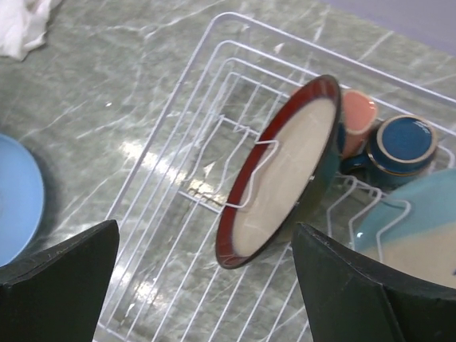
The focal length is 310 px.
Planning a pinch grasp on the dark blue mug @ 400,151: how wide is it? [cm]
6.1
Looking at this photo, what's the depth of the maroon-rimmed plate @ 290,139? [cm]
33.3
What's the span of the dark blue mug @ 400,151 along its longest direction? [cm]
8.6
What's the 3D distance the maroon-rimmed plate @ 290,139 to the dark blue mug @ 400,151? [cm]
10.5
